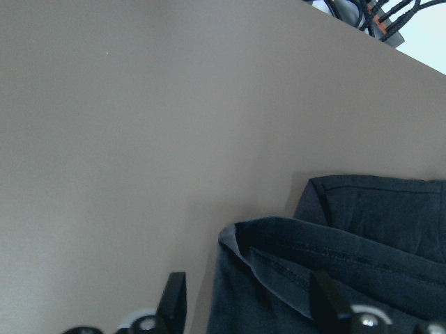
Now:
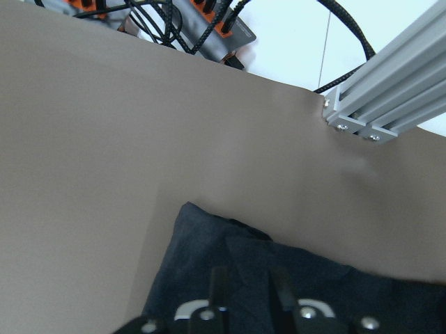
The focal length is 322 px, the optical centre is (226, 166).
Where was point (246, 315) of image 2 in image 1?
out of view
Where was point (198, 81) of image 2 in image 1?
[397, 69]
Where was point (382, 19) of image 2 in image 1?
out of view
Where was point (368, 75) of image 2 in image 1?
out of view
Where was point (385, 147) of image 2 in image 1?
out of view
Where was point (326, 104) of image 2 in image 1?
out of view
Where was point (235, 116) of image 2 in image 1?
[426, 103]
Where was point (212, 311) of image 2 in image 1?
on the gripper
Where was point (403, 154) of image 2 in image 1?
out of view
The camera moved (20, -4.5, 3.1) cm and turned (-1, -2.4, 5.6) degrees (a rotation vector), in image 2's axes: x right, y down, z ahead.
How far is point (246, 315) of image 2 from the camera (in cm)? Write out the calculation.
Match in image 1: out of view, so can't triangulate
Estimated depth ≈ 22.6 cm
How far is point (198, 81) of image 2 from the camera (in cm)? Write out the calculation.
Match in image 1: (397, 69)
Lens distortion: small
Without the rotation = (397, 69) rotated by (1, 2.4, -5.6) degrees = (405, 43)
Shift in x = 405 − 198 = 207 px
Pixels from centre = 405 − 226 = 179 px
Depth = (focal length × move right − pixels from centre × move ahead) ÷ shift = (322 × 20 − 179 × 3.1) ÷ 207 = (6440 − 554.9) ÷ 207 = 5885.1 ÷ 207 = 28.4 cm
